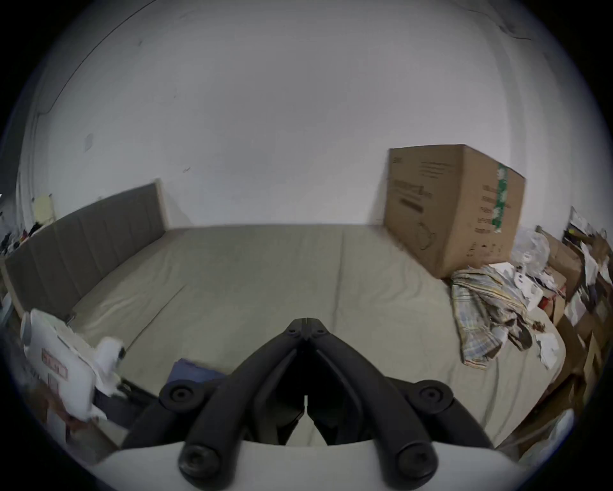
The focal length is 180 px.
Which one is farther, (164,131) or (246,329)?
(164,131)

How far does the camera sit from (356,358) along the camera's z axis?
0.224ft

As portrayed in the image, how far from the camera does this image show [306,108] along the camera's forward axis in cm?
81.6

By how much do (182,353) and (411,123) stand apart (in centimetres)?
146.0

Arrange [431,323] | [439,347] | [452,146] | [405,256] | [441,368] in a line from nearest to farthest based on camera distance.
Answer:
1. [441,368]
2. [439,347]
3. [431,323]
4. [452,146]
5. [405,256]

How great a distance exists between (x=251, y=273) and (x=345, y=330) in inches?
14.45

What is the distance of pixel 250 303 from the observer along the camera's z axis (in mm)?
471

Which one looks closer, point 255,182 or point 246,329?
point 246,329

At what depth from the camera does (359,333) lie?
0.38 meters

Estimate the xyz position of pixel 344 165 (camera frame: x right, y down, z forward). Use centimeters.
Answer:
(22.0, -46.2, 96.3)

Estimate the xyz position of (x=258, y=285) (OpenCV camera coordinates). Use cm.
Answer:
(-14.9, 12.5, 54.5)

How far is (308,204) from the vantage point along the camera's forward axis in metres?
1.06

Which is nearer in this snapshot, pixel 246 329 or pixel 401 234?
pixel 246 329

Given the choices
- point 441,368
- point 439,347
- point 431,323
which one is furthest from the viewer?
point 431,323

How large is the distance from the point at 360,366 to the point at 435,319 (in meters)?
0.49

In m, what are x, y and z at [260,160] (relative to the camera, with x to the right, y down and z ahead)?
(-0.262, -0.486, 0.938)

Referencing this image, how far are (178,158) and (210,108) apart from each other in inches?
14.58

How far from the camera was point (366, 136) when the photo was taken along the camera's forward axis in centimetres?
88.5

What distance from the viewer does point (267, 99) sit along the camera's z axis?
78.1 cm

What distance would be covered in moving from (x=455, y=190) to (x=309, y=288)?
58.9 cm

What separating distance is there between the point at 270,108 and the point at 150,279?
1021mm

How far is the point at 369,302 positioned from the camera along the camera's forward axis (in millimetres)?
477

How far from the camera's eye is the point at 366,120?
84.2 centimetres
